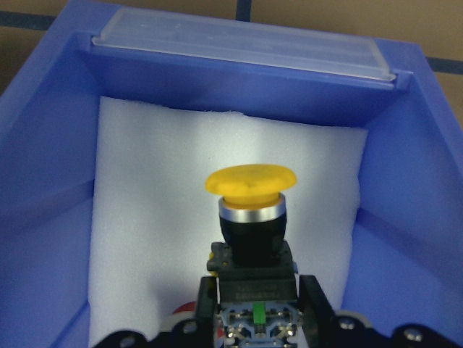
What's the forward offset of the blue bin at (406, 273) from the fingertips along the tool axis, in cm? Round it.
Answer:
1 centimetre in the pointing direction.
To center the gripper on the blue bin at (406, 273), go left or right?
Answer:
My answer: right.
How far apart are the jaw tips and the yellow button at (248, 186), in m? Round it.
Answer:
Close to 0.06 metres.
